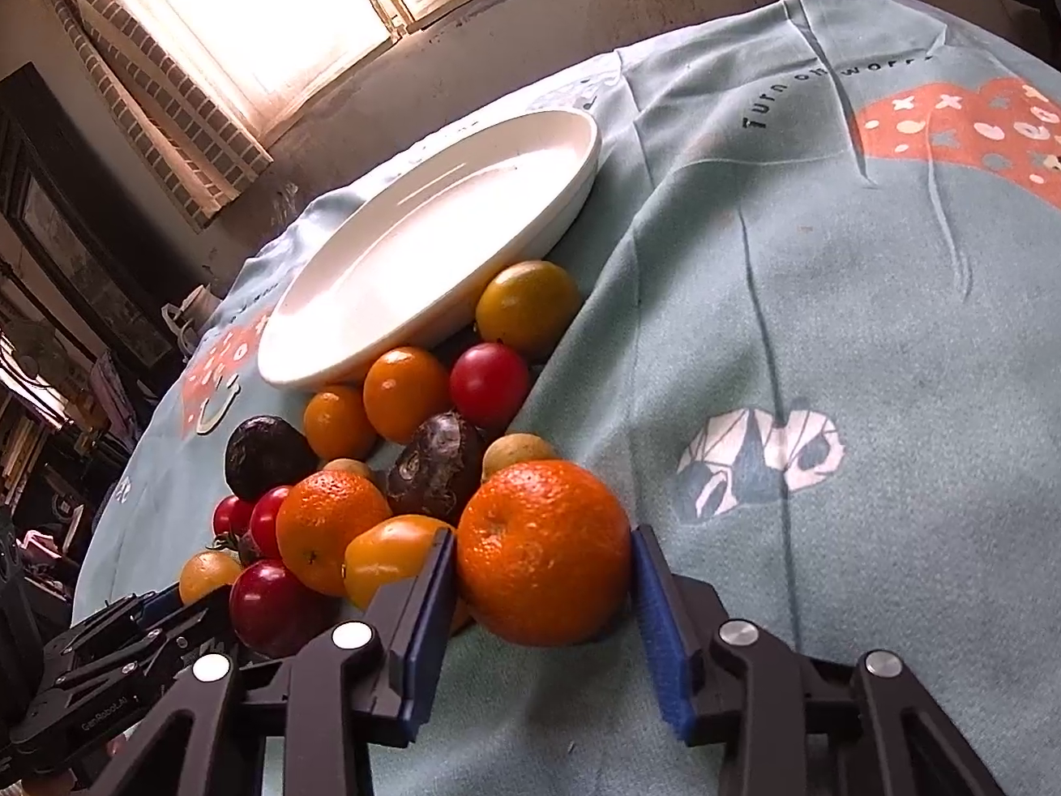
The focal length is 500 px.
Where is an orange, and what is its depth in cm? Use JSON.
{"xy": [543, 537], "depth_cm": 10.2}
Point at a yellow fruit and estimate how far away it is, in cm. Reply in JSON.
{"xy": [529, 303], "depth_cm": 18.4}
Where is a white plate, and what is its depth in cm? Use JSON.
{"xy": [403, 271], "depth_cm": 31.3}
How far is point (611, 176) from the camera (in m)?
0.238
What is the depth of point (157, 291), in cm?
120.7
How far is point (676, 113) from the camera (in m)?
0.251
